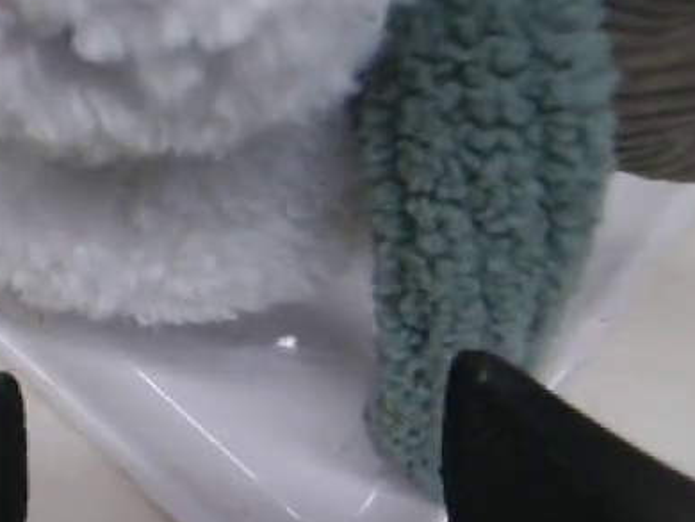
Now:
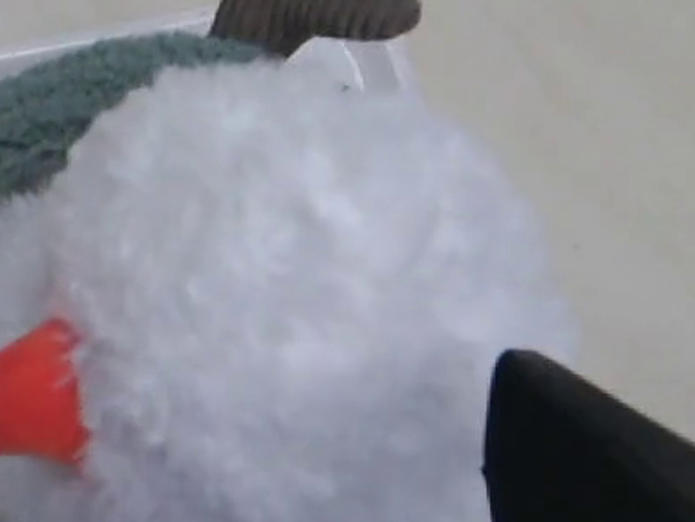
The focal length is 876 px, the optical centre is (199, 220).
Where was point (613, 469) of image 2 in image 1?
on the gripper
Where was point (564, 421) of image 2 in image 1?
on the gripper
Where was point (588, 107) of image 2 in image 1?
out of view
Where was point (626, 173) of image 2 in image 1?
out of view
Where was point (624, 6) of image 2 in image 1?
out of view
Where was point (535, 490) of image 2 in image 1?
on the gripper
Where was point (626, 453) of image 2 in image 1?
on the gripper
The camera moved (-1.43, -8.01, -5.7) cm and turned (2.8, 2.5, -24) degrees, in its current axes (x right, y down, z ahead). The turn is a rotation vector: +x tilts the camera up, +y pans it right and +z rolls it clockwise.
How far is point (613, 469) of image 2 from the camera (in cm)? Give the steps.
Match in image 1: it moves with the camera, so can't triangulate
Depth by eye ≈ 8.6 cm
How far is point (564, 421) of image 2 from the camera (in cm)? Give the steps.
Match in image 1: it moves with the camera, so can't triangulate
Depth by eye ≈ 9.6 cm
